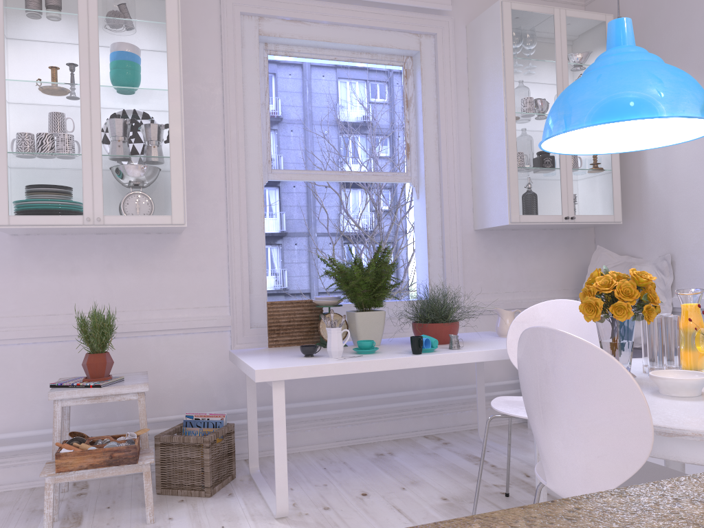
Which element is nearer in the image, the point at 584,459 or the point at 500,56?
the point at 584,459

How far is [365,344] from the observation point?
2.74 m

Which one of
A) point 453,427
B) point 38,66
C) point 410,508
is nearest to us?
point 410,508

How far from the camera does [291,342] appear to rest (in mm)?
3148

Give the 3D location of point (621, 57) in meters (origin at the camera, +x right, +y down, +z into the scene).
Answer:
(0.87, -0.67, 1.97)

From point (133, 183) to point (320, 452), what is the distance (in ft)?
5.71

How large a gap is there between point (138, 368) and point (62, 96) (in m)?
1.39

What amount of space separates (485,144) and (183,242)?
1.89 metres

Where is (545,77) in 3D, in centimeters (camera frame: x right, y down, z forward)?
(115, -111, 362)

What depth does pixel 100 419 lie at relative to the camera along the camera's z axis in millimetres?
3127

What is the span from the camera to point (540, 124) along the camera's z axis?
360cm

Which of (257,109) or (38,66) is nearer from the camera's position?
(38,66)

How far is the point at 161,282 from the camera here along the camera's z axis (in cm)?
325

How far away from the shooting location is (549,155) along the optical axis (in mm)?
3615

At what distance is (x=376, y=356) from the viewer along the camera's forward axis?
265cm

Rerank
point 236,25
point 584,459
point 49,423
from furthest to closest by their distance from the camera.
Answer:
1. point 236,25
2. point 49,423
3. point 584,459

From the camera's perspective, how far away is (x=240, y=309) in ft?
11.1

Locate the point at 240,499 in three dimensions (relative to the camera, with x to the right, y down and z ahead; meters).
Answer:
(-0.50, 1.04, 2.70)

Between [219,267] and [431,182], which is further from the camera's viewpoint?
[431,182]

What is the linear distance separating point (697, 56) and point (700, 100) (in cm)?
186

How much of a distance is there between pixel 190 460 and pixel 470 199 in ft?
7.45

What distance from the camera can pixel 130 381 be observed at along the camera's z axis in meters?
2.74

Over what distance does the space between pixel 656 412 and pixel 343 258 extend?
5.75 meters
